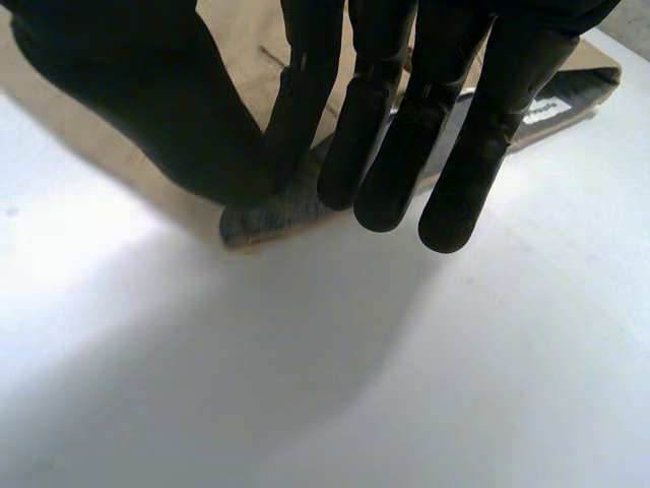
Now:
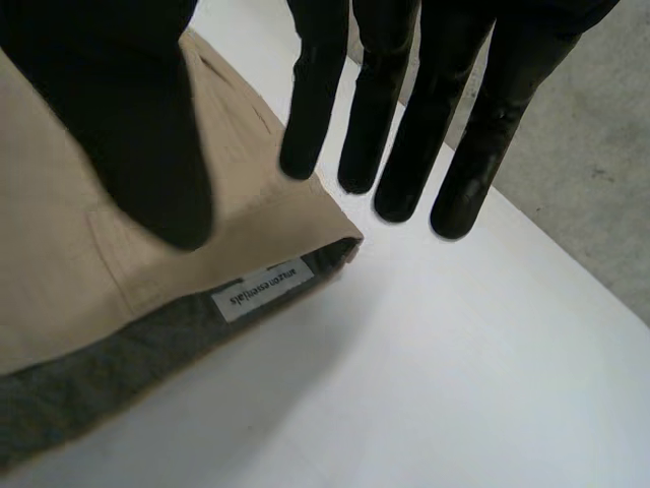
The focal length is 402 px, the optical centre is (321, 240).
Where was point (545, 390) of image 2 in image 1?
out of view
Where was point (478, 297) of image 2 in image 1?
out of view
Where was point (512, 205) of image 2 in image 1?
out of view
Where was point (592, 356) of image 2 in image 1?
out of view
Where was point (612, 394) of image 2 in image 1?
out of view
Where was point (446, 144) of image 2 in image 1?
[628, 48]
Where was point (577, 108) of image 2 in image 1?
out of view
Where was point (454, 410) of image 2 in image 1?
out of view
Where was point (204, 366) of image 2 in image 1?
hidden
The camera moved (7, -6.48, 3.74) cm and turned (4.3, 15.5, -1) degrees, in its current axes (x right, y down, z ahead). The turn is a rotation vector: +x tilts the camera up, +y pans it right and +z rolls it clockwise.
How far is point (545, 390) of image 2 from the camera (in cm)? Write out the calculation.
Match in image 1: out of view, so can't triangulate
Depth by eye ≈ 31.9 cm
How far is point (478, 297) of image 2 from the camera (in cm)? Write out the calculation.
Match in image 1: out of view, so can't triangulate
Depth by eye ≈ 35.8 cm
